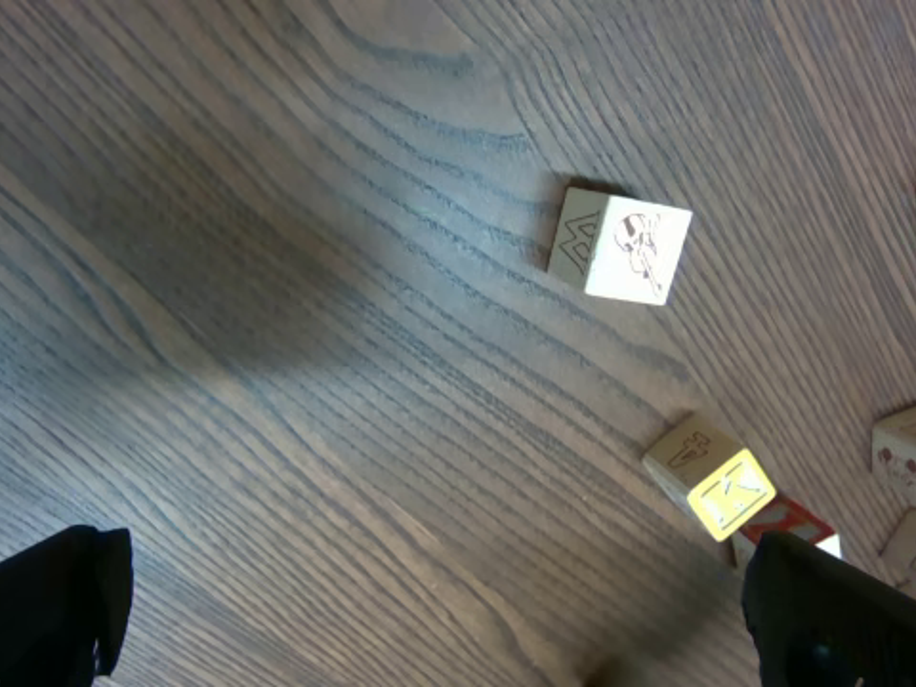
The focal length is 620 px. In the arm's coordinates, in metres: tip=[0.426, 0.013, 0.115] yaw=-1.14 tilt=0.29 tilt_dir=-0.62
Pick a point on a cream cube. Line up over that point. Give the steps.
Cream cube: at (617, 247)
Where the gripper would land: (321, 335)
Gap right in the picture ≈ 0.088 m
Gap up in the picture ≈ 0.031 m
Picture right, in the arm's axes = (cos(yaw), sin(yaw)) = (cos(-1.14), sin(-1.14)) = (0.418, -0.909)
Picture up, in the arm's axes = (-sin(yaw), cos(yaw)) = (0.909, 0.418)
Move = gap right × picture right + gap up × picture up = 0.088 × (0.418, -0.909) + 0.031 × (0.909, 0.418) = (0.065, -0.067) m
Target = tip + move = (0.426, 0.013) + (0.065, -0.067) = (0.491, -0.054) m
Length of the move = √(0.065² + (-0.067)²) = 0.093 m
Lined up to begin with (within 0.02 m)? 0.093 ≥ 0.02, so no
